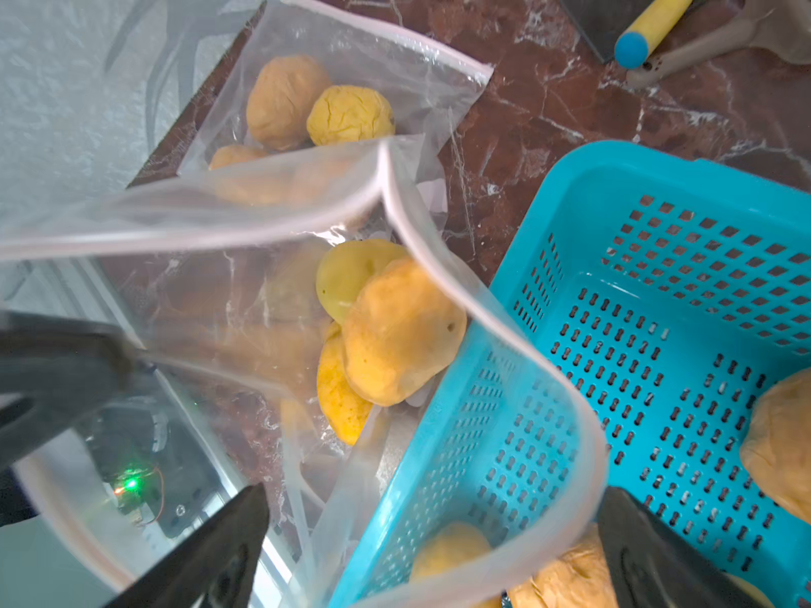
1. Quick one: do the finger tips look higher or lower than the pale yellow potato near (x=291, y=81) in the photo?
Lower.
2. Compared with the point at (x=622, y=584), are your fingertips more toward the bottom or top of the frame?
Top.
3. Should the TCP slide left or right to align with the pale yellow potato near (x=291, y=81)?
Left.
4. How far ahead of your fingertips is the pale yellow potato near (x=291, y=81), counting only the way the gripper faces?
0.301 metres.
